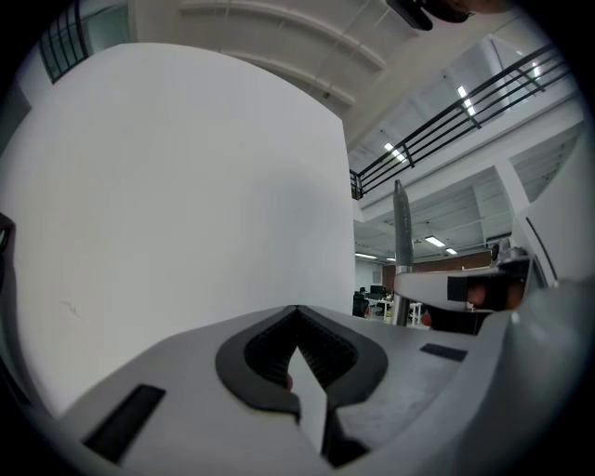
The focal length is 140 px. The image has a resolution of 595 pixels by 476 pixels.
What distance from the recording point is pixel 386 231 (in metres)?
3.06

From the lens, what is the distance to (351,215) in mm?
448

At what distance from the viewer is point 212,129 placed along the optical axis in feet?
1.02

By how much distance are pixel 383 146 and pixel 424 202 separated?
4585 mm

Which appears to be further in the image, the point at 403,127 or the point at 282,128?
the point at 403,127

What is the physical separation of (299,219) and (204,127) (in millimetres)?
395

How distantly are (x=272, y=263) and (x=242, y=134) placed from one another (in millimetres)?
386

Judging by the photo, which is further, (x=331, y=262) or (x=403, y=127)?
(x=403, y=127)

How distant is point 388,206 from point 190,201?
264.7 centimetres

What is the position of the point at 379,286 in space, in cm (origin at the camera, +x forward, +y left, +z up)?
(515.3, -346.0, -197.0)

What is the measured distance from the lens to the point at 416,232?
10.910ft

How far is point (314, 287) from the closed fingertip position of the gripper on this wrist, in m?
0.24

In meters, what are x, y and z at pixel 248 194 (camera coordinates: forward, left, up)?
(0.320, 0.114, 0.108)

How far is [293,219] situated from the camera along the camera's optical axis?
35.5cm

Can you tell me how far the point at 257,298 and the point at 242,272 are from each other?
0.211 feet

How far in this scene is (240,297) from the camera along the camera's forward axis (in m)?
0.27

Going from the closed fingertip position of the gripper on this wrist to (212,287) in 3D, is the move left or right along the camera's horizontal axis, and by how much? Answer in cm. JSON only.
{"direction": "left", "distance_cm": 17.7}

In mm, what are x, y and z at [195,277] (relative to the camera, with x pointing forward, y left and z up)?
(241, 201, -77)

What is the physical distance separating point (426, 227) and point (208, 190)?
4.49 metres

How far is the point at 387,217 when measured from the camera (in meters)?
2.29

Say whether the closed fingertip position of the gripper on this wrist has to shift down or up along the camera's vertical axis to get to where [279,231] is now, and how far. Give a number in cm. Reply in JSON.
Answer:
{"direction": "up", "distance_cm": 7.3}

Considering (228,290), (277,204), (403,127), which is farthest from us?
(403,127)

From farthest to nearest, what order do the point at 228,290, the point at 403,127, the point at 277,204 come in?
the point at 403,127, the point at 277,204, the point at 228,290

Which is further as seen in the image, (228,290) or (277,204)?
(277,204)

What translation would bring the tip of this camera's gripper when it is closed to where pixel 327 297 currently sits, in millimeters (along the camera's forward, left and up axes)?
(237, -74, -100)

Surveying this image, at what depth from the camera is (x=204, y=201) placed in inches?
10.82

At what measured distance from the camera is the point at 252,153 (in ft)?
1.14
